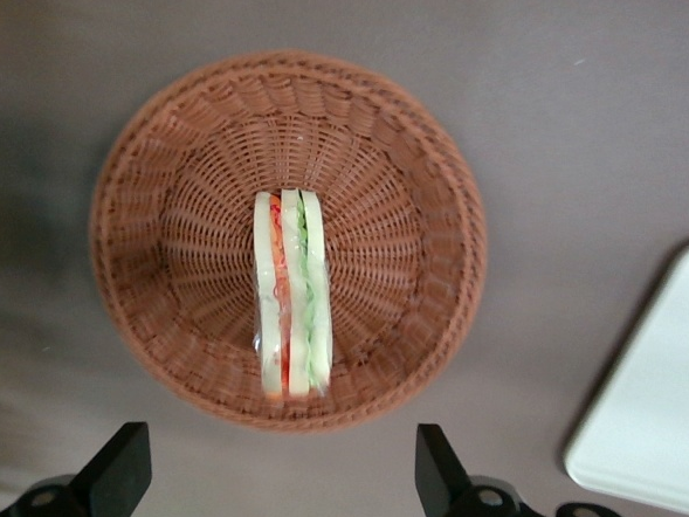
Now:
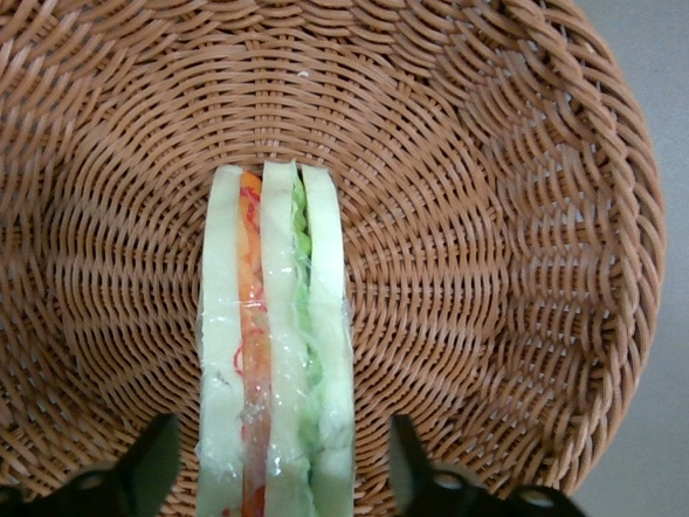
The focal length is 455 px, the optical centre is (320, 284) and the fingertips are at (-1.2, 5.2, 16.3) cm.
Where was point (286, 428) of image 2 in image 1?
[298, 320]
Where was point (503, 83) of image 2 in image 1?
[405, 144]
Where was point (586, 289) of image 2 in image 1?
[453, 250]
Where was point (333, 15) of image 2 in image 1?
[315, 109]
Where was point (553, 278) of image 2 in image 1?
[440, 244]
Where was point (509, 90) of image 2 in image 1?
[408, 148]
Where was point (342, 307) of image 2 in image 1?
[323, 265]
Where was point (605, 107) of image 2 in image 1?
[446, 164]
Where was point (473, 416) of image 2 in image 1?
[406, 323]
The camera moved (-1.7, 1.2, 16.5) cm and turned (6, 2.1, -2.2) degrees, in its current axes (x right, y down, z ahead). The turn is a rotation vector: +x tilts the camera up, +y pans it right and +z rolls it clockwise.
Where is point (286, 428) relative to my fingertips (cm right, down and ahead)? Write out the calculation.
Same point in image 1: (298, 320)
Lens distortion: small
Without the rotation = (298, 320) rotated by (-6, -2.1, 2.2) degrees = (278, 367)
Parallax in y = 367 − 428 = -61 px
Pixels from centre = 367 − 284 = 83 px
Depth = (focal length × move down − pixels from centre × move ahead) / parallax = (455 × 1.2 − 83 × 16.5) / (-61) = (546 − 1369.5) / (-61) = -823.5 / (-61) = 13.5 cm
Right of the camera = (x − centre x) × depth / focal length = (286 − 320) × 13.5 / 455 = -1.0 cm
Down from the camera = (y − centre y) × depth / focal length = (428 − 284) × 13.5 / 455 = 4.3 cm
From the fingertips = (right, down, depth) − fingertips = (-1.0, 4.3, 13.5) − (-1.2, 5.2, 16.3) = (0.2, -0.9, -2.8) cm
Would closing now pinch that exact spot? maybe
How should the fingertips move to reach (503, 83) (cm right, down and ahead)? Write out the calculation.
Same point in image 1: (405, 144)
Lens distortion: small
Without the rotation = (405, 144) rotated by (-6, -2.1, 2.2) degrees = (390, 198)
Parallax in y = 198 − 83 = 115 px
Pixels from centre = 198 − 284 = -86 px
Depth = (focal length × move down − pixels from centre × move ahead) / parallax = (455 × 1.2 − (-86) × 16.5) / 115 = (546 − (-1419)) / 115 = 1965 / 115 = 17.1 cm
Right of the camera = (x − centre x) × depth / focal length = (503 − 320) × 17.1 / 455 = 6.9 cm
Down from the camera = (y − centre y) × depth / focal length = (83 − 284) × 17.1 / 455 = -7.6 cm
From the fingertips = (right, down, depth) − fingertips = (6.9, -7.6, 17.1) − (-1.2, 5.2, 16.3) = (8.1, -12.8, 0.8) cm
Would closing now pinch that exact spot? no
